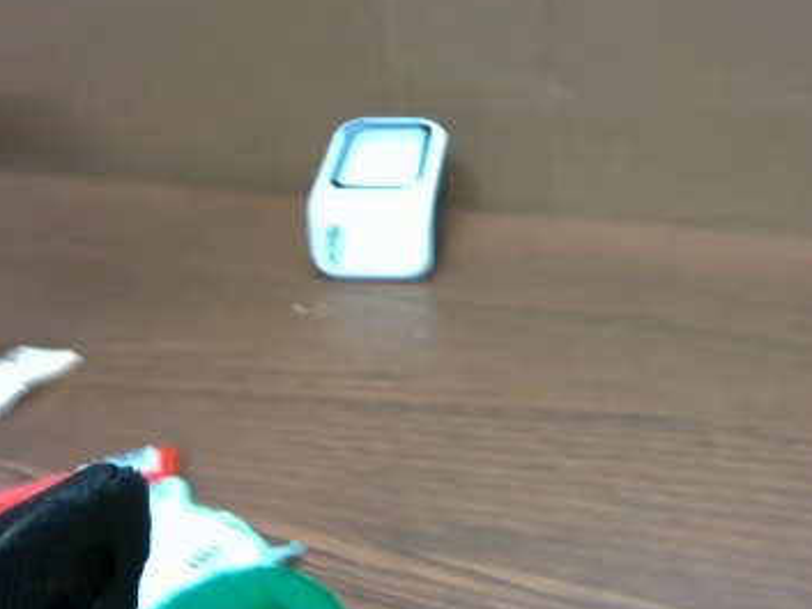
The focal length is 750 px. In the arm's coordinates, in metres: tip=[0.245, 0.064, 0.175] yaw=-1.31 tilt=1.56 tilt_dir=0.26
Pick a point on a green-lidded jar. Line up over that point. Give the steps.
Green-lidded jar: at (235, 603)
Spot straight below the gripper: below the picture
Offset right in the picture ≈ -0.078 m
Offset up in the picture ≈ 0.071 m
Picture right, in the arm's axes = (cos(yaw), sin(yaw)) = (cos(-1.31), sin(-1.31)) = (0.258, -0.966)
Picture up, in the arm's axes = (-sin(yaw), cos(yaw)) = (0.966, 0.258)
Move = offset right * picture right + offset up * picture up = -0.078 * (0.258, -0.966) + 0.071 * (0.966, 0.258) = (0.048, 0.094) m
New position = tip + move = (0.245, 0.064) + (0.048, 0.094) = (0.293, 0.158) m
Length of the move = sqrt(0.048^2 + 0.094^2) = 0.106 m
Already lined up (within 0.02 m)? 0.106 >= 0.02, so no
